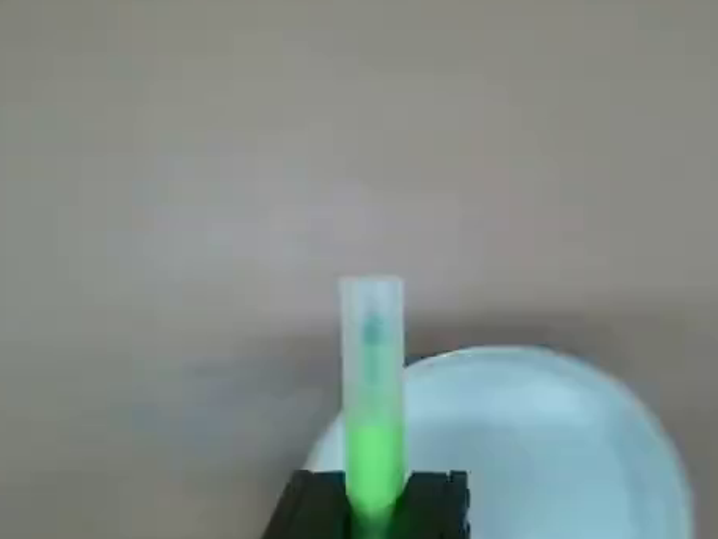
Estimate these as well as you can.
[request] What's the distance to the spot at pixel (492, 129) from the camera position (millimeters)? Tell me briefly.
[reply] About 298 mm from the camera.
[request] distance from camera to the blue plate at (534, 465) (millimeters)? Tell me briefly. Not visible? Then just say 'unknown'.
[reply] Depth: 283 mm.
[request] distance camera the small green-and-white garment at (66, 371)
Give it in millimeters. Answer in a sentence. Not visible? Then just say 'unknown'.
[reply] unknown
